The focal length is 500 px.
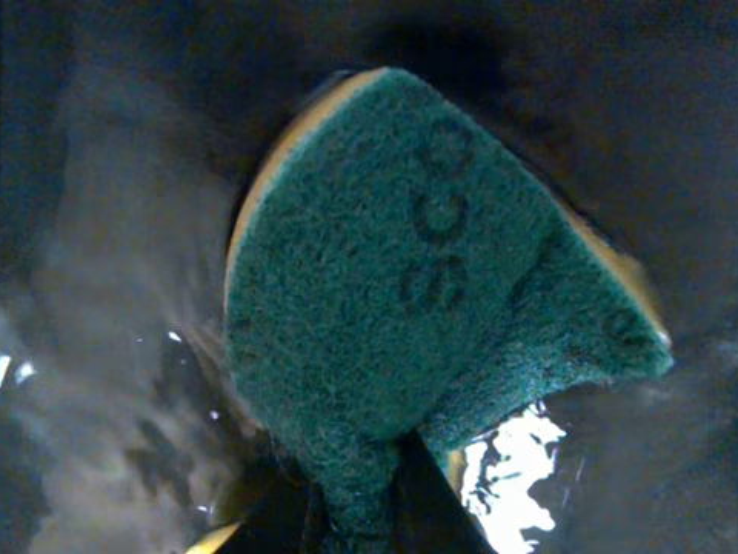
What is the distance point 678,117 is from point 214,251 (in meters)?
0.09

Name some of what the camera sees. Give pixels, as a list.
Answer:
- sponge (431, 293)

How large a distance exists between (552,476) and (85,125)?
121 millimetres

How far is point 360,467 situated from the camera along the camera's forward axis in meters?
0.08

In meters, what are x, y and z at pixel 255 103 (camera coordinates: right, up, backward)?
(-0.020, 0.031, -0.090)

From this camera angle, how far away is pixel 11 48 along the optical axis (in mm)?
87

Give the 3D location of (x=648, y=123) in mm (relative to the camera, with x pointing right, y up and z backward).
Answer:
(49, 27, -88)

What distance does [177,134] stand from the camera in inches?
3.48

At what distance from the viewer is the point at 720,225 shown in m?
0.09

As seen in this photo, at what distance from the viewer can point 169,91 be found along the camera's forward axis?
0.09 metres

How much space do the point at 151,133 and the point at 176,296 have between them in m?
0.03

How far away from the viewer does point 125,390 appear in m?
0.10

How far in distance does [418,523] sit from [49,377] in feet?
0.28

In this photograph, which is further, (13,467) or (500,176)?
(13,467)

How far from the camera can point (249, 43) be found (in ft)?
0.28

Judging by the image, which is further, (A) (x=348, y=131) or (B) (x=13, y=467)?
(B) (x=13, y=467)

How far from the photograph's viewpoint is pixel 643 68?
0.280ft

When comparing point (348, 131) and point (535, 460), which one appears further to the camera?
point (535, 460)
